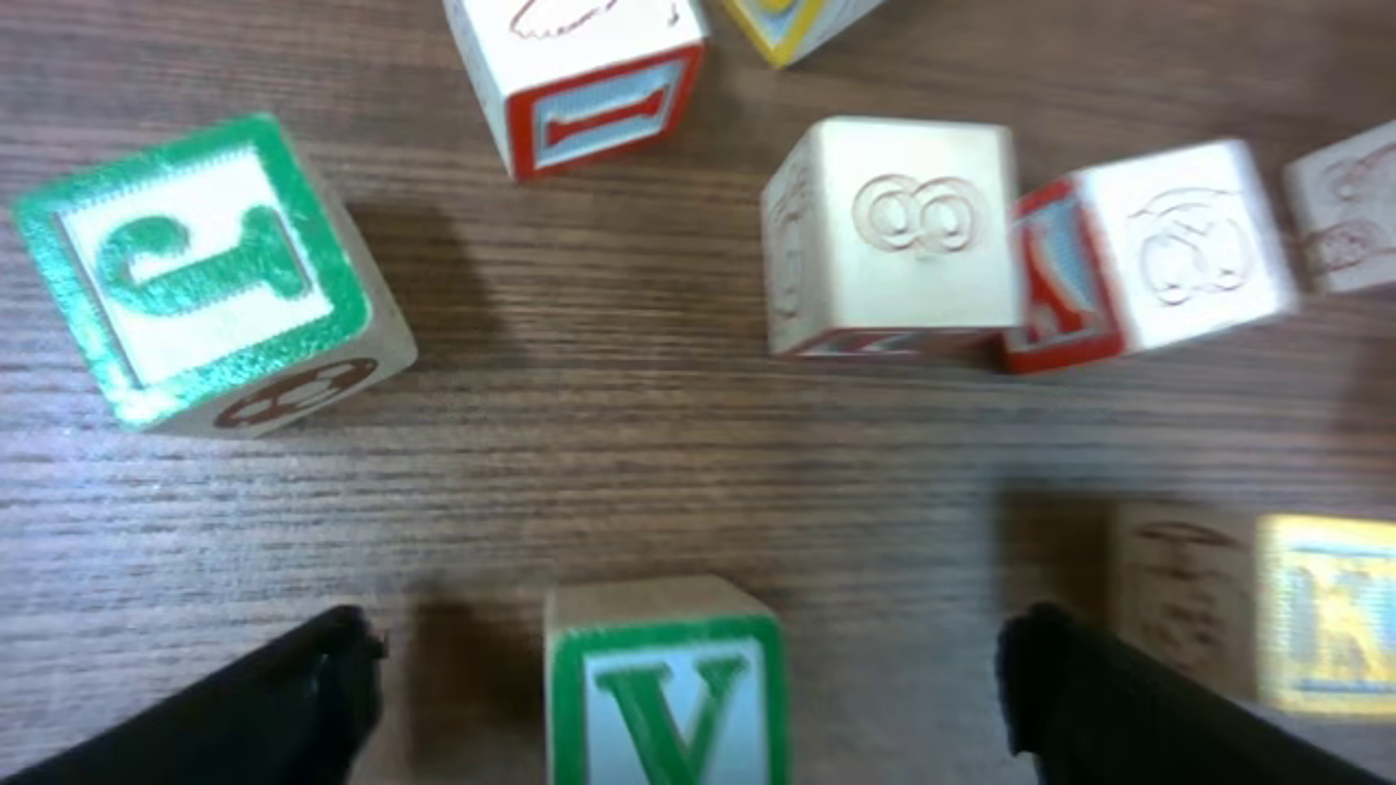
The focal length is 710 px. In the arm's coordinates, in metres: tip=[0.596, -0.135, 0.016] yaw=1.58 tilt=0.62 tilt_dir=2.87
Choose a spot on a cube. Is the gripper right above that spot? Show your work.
Cube: pixel (666, 661)
Spot straight below the gripper: (692, 645)
Error right in the picture ≈ -0.005 m
Error up in the picture ≈ 0.001 m
Picture right, in the arm's axes = (cos(yaw), sin(yaw)) = (cos(1.58), sin(1.58)) = (-0.009, 1.000)
Picture up, in the arm's axes = (-sin(yaw), cos(yaw)) = (-1.000, -0.009)
Move = error right · picture right + error up · picture up = -0.005 · (-0.009, 1.000) + 0.001 · (-1.000, -0.009) = (-0.001, -0.005) m
Target = tip + move = (0.596, -0.135) + (-0.001, -0.005) = (0.595, -0.140) m
Length of the move = √((-0.001)² + (-0.005)²) = 0.005 m
Lined up (within 0.02 m)? 0.005 < 0.02, so yes
